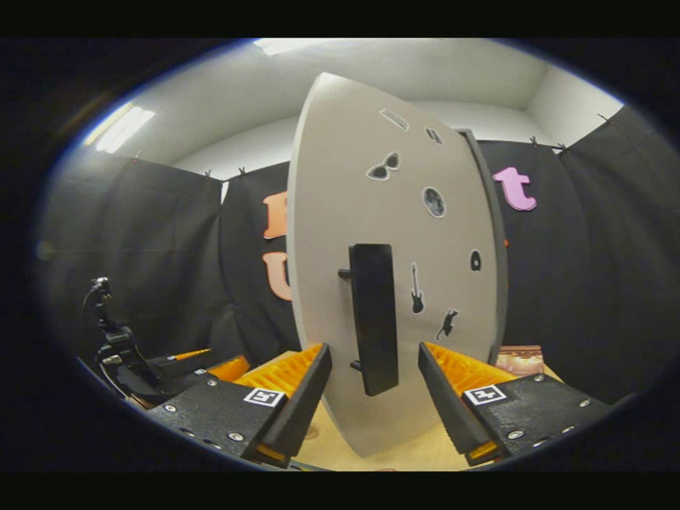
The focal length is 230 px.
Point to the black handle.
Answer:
(372, 316)

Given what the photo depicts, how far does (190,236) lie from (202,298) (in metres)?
0.300

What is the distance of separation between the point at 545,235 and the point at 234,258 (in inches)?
57.73

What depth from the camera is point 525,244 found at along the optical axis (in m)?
0.780

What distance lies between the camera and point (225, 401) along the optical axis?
0.054 metres

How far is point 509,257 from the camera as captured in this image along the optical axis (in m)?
0.807

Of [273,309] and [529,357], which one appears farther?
[273,309]

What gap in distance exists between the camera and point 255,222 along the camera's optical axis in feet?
3.186

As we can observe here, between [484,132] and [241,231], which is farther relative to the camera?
[484,132]

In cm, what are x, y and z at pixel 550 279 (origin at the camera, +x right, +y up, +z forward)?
(96.7, -12.4, 70.5)

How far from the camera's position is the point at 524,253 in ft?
2.552

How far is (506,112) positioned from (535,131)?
353 millimetres

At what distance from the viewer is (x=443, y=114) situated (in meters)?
1.502

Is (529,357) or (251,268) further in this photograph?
(251,268)

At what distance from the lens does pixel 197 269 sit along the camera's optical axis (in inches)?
31.07

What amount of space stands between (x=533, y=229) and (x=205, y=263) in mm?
1468

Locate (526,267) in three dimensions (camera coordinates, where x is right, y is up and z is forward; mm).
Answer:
(836, -59, 767)

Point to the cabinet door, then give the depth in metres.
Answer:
(399, 234), 0.163 metres

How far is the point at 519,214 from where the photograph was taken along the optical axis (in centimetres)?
80.2
